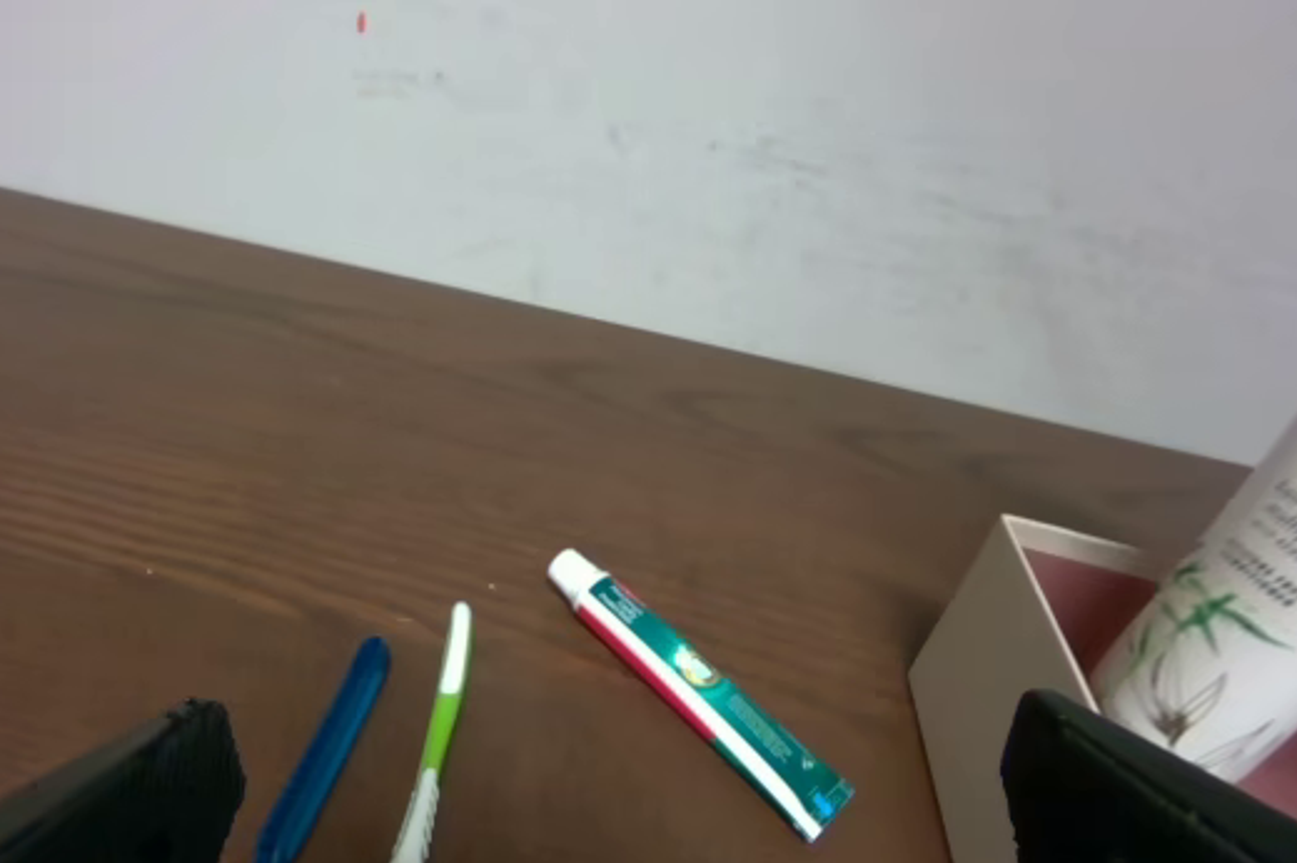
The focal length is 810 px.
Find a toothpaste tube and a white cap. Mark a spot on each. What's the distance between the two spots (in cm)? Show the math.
Toothpaste tube: at (791, 776), depth ≈ 28.6 cm
White cap: at (572, 572), depth ≈ 34.2 cm
Offset across the image ≈ 10.3 cm
Depth offset = 34.2 - 28.6 = 5.6 cm
Total distance = √(offset across the image² + depth offset²) = √(10.3² + 5.6²) = 11.7 cm
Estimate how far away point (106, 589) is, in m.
0.306
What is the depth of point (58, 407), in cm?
39.3
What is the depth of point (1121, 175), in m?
0.529
